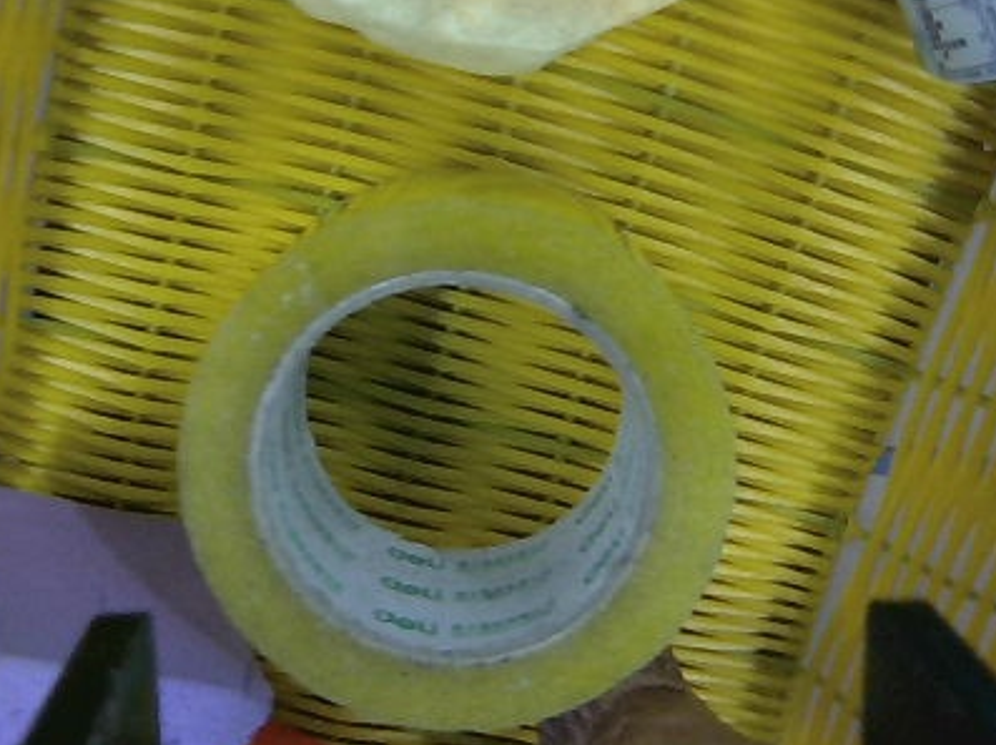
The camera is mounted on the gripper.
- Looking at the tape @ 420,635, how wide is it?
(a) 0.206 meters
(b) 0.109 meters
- (b) 0.109 meters
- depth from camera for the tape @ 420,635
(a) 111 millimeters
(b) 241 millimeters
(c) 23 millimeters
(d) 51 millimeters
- (b) 241 millimeters
